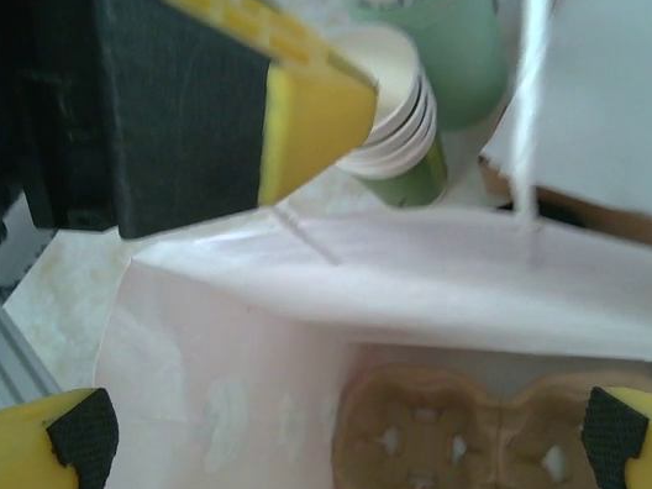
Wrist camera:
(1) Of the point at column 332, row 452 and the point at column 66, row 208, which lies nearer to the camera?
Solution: The point at column 66, row 208
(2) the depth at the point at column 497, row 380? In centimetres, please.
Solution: 35.9 cm
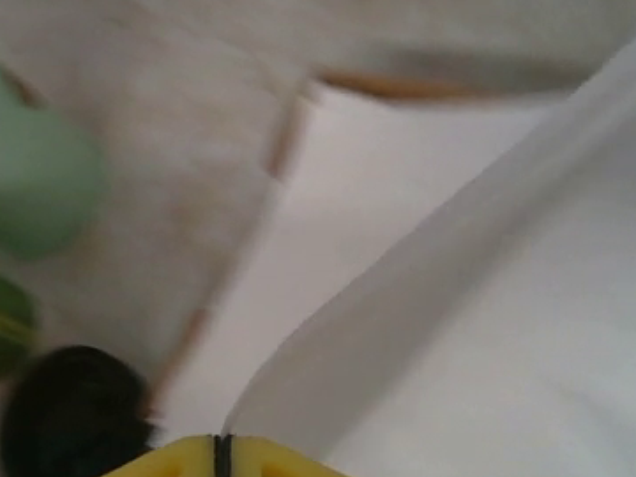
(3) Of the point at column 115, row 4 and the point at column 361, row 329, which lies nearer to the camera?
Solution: The point at column 361, row 329
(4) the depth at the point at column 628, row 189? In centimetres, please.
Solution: 31.3 cm
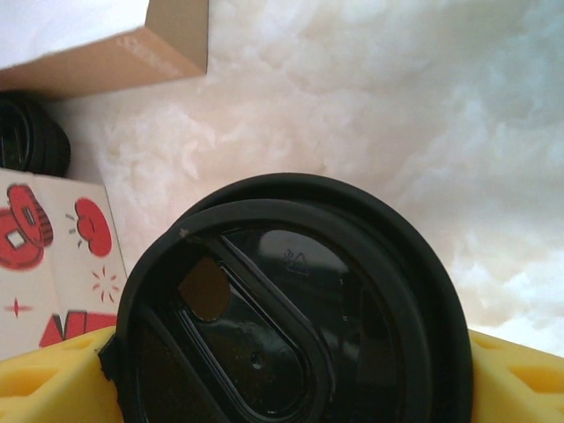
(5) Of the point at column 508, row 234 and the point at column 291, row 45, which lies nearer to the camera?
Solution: The point at column 508, row 234
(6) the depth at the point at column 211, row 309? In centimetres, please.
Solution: 7.8 cm
